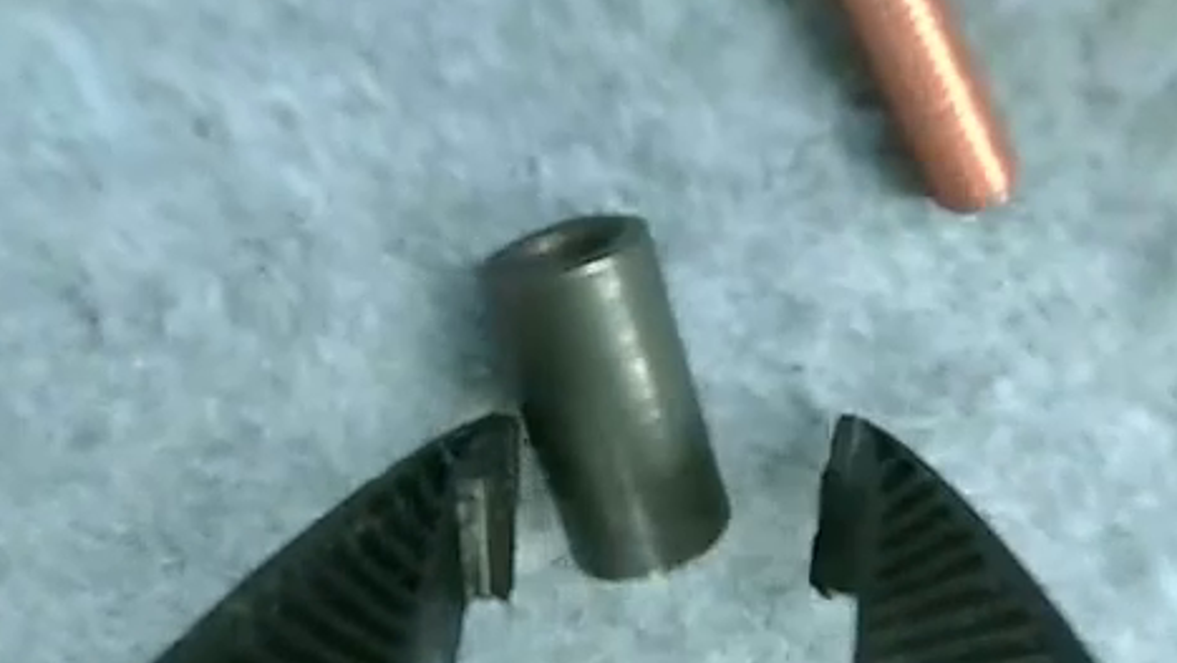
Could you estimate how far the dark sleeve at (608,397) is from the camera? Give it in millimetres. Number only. 108
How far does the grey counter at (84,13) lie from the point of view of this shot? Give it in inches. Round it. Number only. 4
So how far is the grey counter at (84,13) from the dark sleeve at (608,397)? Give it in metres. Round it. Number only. 0.06
